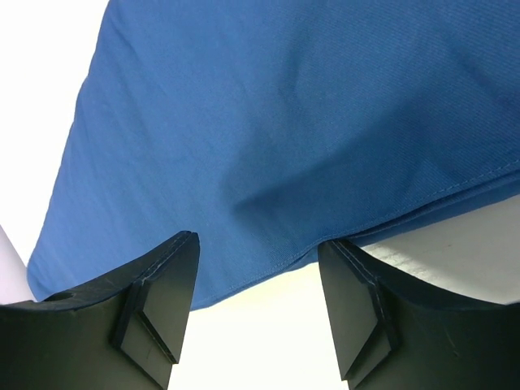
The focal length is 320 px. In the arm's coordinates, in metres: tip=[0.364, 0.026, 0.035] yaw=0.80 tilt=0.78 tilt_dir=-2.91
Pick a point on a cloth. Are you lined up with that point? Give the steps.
Cloth: pixel (273, 129)
Going straight down, the gripper lands at: (260, 228)
Offset right in the image ≈ 0.006 m
Offset up in the image ≈ 0.050 m
Image right, in the arm's axes = (cos(yaw), sin(yaw)) = (cos(0.80), sin(0.80)) = (0.697, 0.717)
Image up, in the arm's axes = (-sin(yaw), cos(yaw)) = (-0.717, 0.697)
Move = offset right × image right + offset up × image up = 0.006 × (0.697, 0.717) + 0.050 × (-0.717, 0.697) = (-0.032, 0.039) m
Target = tip + move = (0.364, 0.026) + (-0.032, 0.039) = (0.332, 0.065) m
Length of the move = √((-0.032)² + 0.039²) = 0.050 m
Lined up (within 0.02 m)? 0.050 ≥ 0.02, so no
